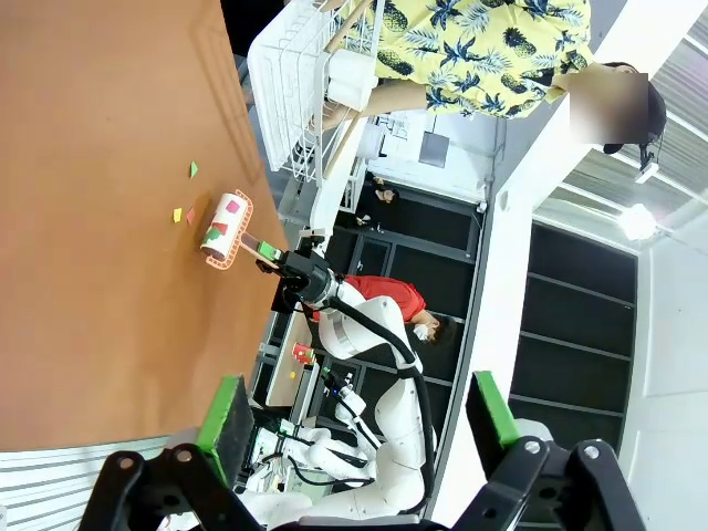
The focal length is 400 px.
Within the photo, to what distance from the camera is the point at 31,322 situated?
281mm

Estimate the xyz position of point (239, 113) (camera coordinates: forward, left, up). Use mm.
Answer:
(646, 200, 276)

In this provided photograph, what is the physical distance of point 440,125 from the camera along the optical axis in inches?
151.97

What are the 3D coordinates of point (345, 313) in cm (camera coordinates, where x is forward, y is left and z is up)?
(80.0, 1.6, -8.4)

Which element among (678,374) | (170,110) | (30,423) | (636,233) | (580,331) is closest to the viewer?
(30,423)

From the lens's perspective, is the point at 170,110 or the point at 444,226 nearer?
the point at 170,110

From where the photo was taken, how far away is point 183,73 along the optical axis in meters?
0.433

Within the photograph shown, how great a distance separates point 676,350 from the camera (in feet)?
9.004

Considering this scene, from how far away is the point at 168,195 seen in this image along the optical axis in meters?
0.494

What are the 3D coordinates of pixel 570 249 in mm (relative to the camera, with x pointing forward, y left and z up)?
(3809, -2282, 232)

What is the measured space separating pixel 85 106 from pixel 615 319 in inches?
177.72

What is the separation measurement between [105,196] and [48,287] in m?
0.116

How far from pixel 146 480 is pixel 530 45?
0.970 metres

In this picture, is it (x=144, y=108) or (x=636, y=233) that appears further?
(x=636, y=233)

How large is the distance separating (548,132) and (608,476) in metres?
3.013

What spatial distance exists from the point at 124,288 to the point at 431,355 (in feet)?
11.266

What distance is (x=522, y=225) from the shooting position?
3734 mm

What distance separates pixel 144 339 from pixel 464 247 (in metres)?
3.677

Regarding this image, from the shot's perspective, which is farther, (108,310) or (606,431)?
(606,431)

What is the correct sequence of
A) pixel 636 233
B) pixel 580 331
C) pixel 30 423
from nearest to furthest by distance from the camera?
pixel 30 423 < pixel 636 233 < pixel 580 331

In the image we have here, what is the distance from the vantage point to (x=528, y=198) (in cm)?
343.4

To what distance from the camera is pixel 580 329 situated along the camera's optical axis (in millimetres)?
3575

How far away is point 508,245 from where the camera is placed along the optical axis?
368.3cm
